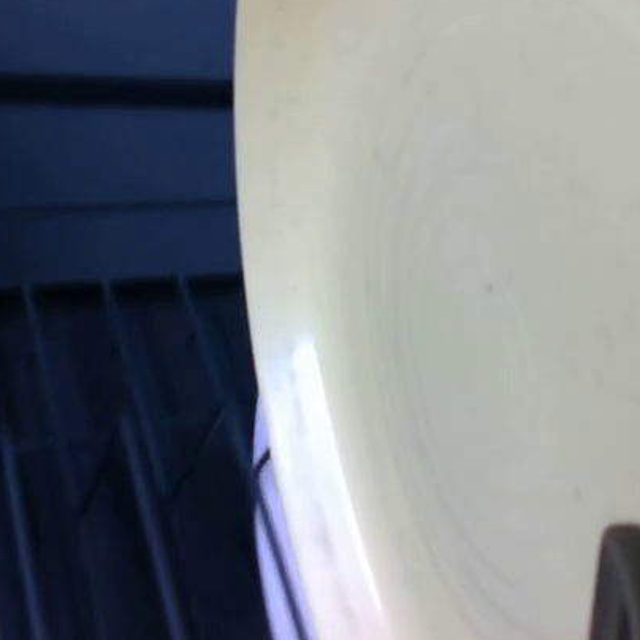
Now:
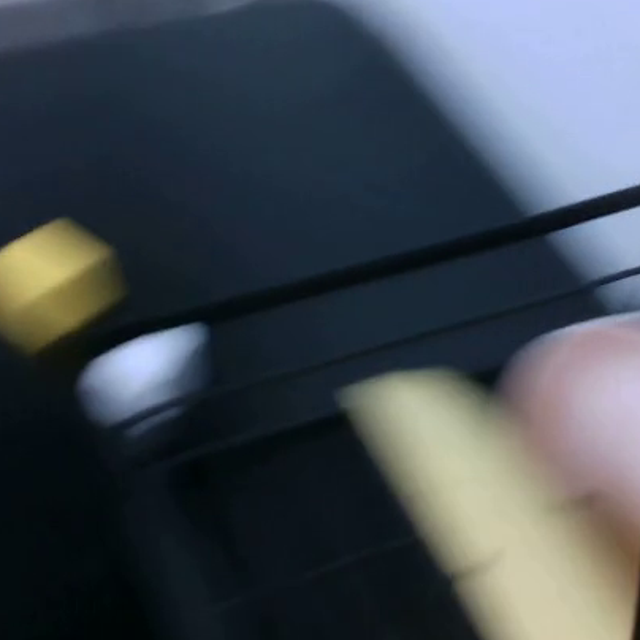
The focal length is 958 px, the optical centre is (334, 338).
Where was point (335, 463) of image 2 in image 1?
[65, 339]
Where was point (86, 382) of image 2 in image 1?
out of view
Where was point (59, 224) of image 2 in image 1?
out of view
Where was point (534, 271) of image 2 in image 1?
hidden
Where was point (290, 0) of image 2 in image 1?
out of view
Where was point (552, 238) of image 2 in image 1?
hidden
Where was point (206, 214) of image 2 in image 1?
out of view
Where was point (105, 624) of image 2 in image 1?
out of view
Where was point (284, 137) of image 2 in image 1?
out of view
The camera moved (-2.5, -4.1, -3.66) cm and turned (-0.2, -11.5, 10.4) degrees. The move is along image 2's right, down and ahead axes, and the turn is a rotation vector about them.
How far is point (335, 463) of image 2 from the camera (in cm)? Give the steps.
Match in image 1: (65, 339)
Lens distortion: small
Without the rotation = (65, 339) rotated by (0.2, 11.5, -10.4) degrees = (267, 365)
Shift in y = 365 − 463 = -98 px
Pixels from centre = 365 − 338 = 27 px
Depth = (focal length × move down − pixels from centre × move ahead) ÷ shift = (958 × (-4.1) − 27 × (-3.66)) ÷ (-98) = (-3927.8 − (-98.82)) ÷ (-98) = -3828.98 ÷ (-98) = 39.1 cm
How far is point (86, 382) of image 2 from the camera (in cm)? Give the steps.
Match in image 1: out of view, so can't triangulate
Estimated depth ≈ 42.5 cm
